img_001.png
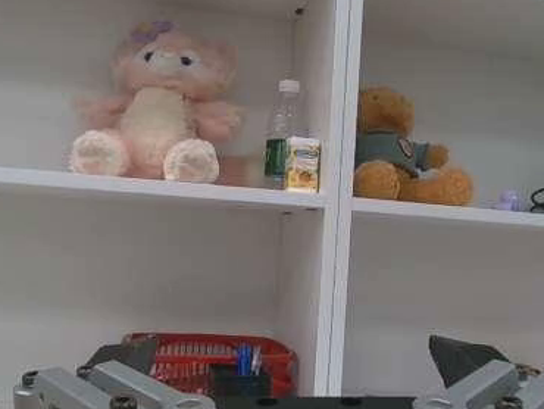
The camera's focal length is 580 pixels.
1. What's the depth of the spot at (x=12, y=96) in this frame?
Approximately 90.8 cm.
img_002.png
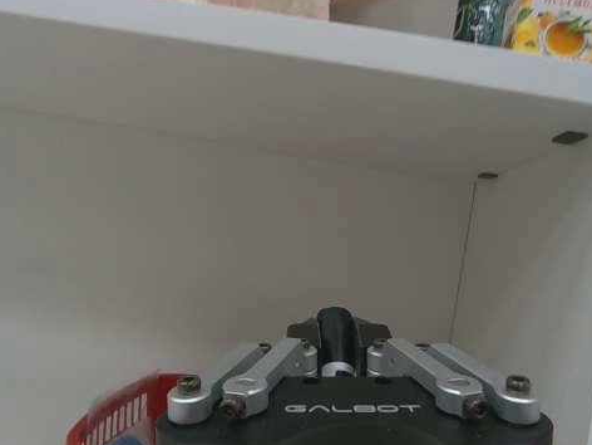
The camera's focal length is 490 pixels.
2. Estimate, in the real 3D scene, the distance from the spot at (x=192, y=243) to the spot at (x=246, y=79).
~22.6 cm
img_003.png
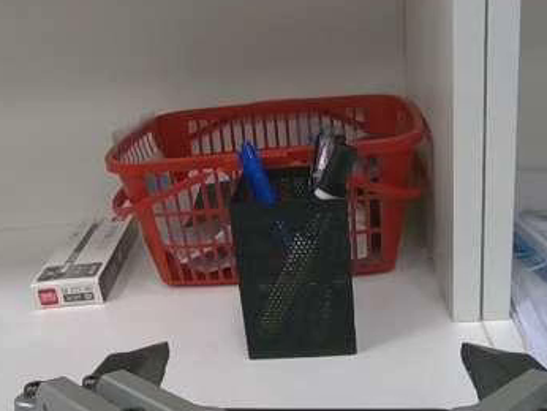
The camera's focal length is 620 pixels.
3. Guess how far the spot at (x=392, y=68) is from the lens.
59.0 cm.
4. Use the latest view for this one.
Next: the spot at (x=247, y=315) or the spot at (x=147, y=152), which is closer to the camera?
The spot at (x=247, y=315) is closer.
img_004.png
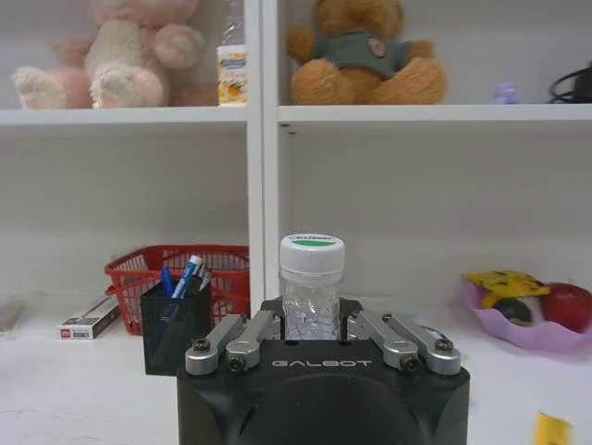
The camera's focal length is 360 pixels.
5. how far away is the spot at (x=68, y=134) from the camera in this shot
61.9 cm, roughly.
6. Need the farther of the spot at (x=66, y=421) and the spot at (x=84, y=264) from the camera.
Farther: the spot at (x=84, y=264)
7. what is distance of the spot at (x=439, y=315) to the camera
Looks like 65.6 cm.
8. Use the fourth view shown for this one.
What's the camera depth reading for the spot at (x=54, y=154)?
It's 70.7 cm away.
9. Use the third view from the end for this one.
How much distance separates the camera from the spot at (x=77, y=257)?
It's about 45.6 cm away.
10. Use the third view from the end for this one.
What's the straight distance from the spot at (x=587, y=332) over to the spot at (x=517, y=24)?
About 15.1 cm.
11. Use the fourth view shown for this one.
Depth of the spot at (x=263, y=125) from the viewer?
Estimated at 44.0 cm.
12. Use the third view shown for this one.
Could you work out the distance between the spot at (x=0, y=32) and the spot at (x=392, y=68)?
Just about 38.1 cm.
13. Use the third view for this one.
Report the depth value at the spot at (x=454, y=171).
Roughly 38.0 cm from the viewpoint.
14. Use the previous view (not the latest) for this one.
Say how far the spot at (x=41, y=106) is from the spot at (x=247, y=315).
Approximately 36.3 cm.
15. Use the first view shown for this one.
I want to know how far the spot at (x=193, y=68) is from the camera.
Depth: 86.9 cm.
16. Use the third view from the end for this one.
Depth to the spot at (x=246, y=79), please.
25.4 cm.
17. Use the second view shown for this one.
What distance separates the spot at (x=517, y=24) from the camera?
Somewhere near 24.1 cm.
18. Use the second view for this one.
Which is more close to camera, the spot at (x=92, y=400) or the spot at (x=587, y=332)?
The spot at (x=587, y=332) is closer to the camera.
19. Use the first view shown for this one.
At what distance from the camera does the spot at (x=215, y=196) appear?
Depth: 73.7 cm.
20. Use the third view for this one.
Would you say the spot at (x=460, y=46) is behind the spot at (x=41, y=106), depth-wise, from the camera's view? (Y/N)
N
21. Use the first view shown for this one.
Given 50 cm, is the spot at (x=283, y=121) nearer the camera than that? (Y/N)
N
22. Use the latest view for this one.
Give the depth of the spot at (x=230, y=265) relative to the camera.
Depth: 70.2 cm.
